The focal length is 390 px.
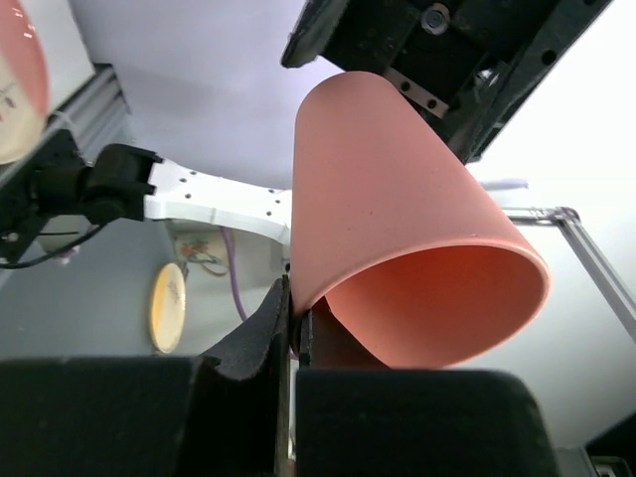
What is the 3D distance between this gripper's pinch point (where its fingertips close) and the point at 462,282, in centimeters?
6.7

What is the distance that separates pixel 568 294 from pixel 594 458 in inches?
72.07

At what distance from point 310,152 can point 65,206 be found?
1.408ft

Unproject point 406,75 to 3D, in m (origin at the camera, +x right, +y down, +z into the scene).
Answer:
(0.057, -0.105, 0.245)

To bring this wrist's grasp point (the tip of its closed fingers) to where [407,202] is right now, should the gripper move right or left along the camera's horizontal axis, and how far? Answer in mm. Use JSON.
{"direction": "right", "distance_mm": 32}

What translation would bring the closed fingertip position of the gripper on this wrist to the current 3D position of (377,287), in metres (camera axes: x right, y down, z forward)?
(0.033, 0.004, 0.028)

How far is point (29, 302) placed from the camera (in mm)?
472

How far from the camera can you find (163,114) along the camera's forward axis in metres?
0.733

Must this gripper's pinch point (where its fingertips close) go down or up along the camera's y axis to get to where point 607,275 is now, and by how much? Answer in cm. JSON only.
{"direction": "down", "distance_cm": 4.8}

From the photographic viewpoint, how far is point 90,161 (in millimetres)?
604

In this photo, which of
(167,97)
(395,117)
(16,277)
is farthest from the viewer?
(167,97)

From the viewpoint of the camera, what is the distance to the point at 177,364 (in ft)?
0.112

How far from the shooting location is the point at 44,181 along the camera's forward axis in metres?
0.459

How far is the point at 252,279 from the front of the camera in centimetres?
119.6

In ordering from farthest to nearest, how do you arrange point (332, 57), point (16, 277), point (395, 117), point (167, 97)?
point (167, 97) → point (16, 277) → point (332, 57) → point (395, 117)

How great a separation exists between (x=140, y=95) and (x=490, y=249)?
0.734 meters

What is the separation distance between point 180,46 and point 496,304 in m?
0.677

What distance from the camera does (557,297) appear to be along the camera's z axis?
1.262m

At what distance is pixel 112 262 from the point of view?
67.6 cm

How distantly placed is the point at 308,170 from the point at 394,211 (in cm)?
5.4

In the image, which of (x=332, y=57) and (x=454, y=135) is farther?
(x=332, y=57)

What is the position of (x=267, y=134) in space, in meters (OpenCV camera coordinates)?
(-0.096, -0.210, 0.766)

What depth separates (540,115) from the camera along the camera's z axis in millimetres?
793

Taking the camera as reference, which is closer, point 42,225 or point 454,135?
point 454,135

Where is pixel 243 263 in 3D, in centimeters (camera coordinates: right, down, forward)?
(-21.1, 6.6, 113.1)

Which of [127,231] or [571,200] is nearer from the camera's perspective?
[127,231]
